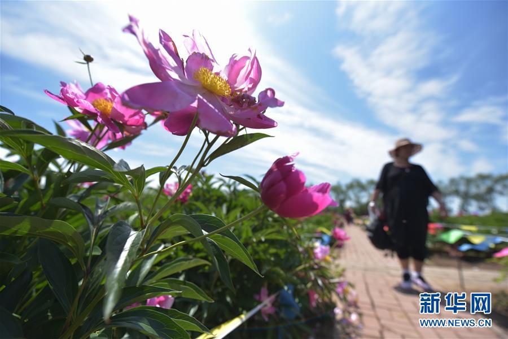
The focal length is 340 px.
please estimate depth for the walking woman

365 cm

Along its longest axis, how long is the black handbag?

35 cm

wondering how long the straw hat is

38 cm

